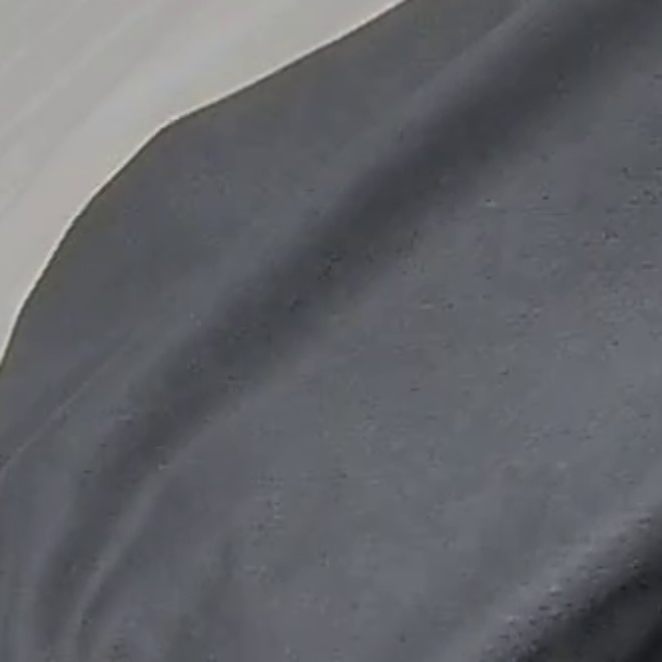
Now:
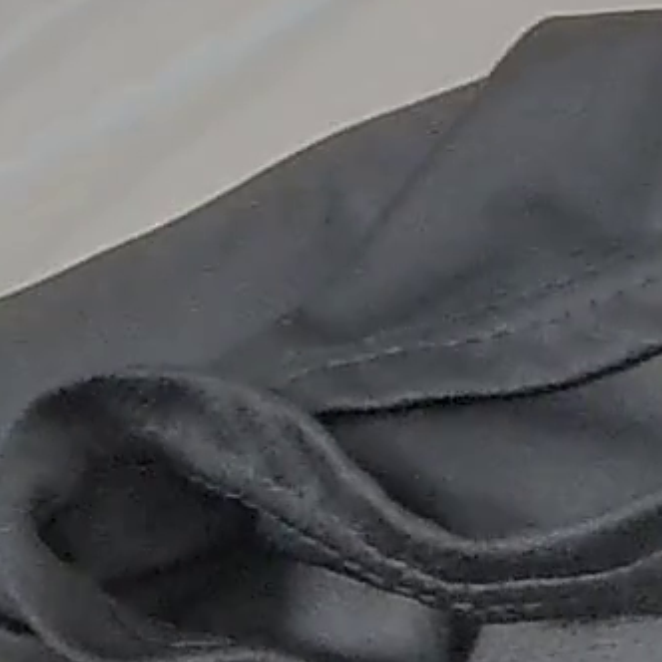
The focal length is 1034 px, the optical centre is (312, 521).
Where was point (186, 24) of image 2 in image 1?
out of view
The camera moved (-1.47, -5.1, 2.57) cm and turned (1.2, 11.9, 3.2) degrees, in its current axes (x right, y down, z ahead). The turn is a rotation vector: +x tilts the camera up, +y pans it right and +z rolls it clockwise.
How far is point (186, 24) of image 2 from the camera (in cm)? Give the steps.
In image 1: out of view, so can't triangulate
Depth ~ 28.1 cm
